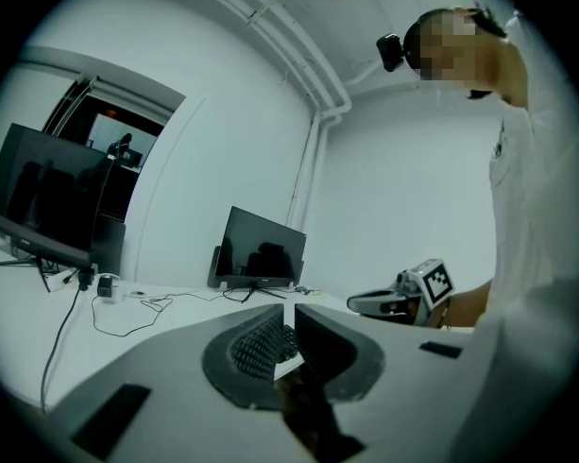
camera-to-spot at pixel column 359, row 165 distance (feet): 4.3
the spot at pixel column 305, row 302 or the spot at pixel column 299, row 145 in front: spot at pixel column 305, row 302
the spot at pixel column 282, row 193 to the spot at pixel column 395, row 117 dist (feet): 5.2
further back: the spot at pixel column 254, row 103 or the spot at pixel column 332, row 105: spot at pixel column 332, row 105
